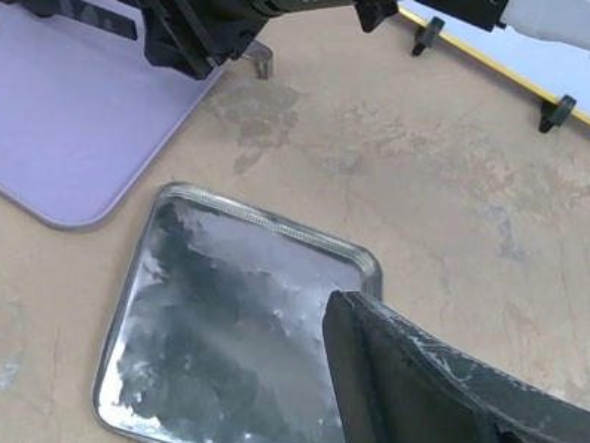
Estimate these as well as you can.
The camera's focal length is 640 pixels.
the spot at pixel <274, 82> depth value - 58.0 cm
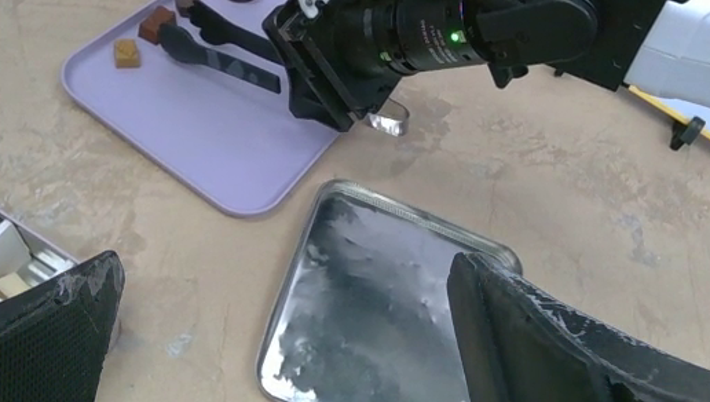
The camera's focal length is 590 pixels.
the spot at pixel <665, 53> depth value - 27.0 cm
